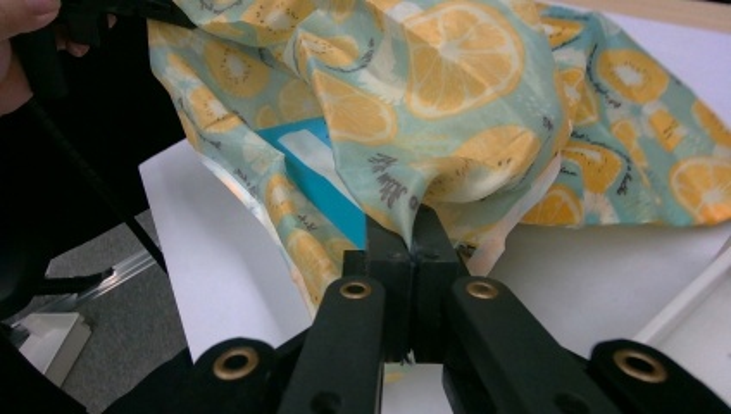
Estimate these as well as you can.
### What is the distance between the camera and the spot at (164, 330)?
1.091 m, roughly.

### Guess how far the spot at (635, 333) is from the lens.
Roughly 0.192 m from the viewpoint.

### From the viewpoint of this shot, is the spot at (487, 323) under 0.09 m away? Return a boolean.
True

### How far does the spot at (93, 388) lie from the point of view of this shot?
Maybe 1.035 m.

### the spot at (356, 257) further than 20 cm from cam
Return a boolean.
False

